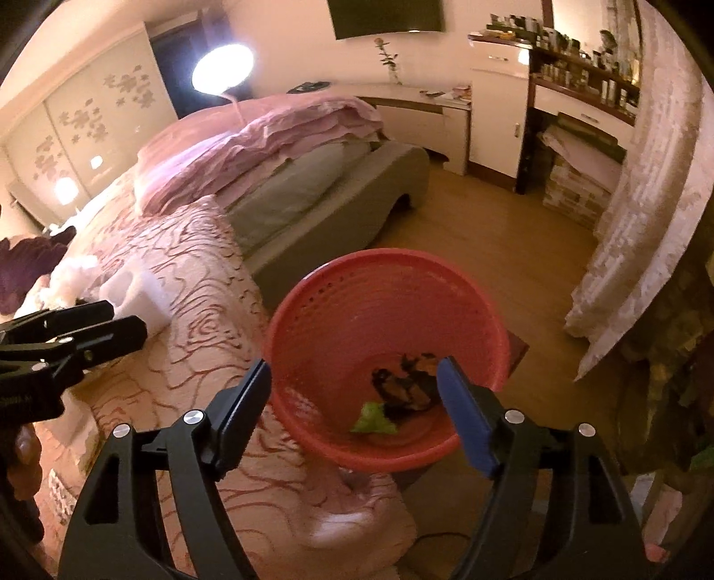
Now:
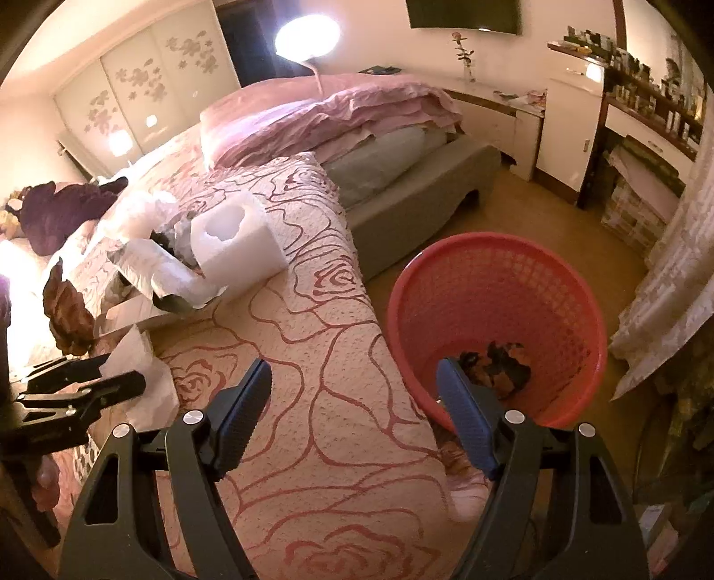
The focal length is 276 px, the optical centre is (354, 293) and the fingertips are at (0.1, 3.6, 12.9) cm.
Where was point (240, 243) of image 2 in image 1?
[126, 308]
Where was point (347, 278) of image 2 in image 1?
[211, 326]
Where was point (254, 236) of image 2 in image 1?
[135, 301]
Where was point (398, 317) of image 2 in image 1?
[274, 352]
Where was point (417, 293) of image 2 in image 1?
[301, 323]
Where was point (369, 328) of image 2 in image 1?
[225, 371]
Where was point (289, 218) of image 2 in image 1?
[178, 272]
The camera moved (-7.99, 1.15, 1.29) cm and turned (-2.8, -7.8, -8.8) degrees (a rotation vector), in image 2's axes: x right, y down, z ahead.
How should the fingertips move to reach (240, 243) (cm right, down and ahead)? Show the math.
Match in image 1: (126, 308)
Lens distortion: too large to triangulate
Depth ≈ 17.4 cm
Right of the camera ≈ -7.7 cm
Down from the camera ≈ -3.4 cm
From the fingertips = (right, down, depth) - fingertips = (-7.7, -3.4, 17.4) - (0.1, 3.6, 12.9) = (-7.8, -7.0, 4.5) cm
Between the fingers? no
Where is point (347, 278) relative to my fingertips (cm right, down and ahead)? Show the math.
Match in image 1: (211, 326)
Lens distortion: too large to triangulate
Depth ≈ 19.3 cm
Right of the camera = (x - centre x) * depth / focal length = (347 - 354) * 19.3 / 276 = -0.5 cm
Down from the camera = (y - centre y) * depth / focal length = (278 - 293) * 19.3 / 276 = -1.0 cm
From the fingertips = (right, down, depth) - fingertips = (-0.5, -1.0, 19.3) - (0.1, 3.6, 12.9) = (-0.6, -4.6, 6.4) cm
Between the fingers? no
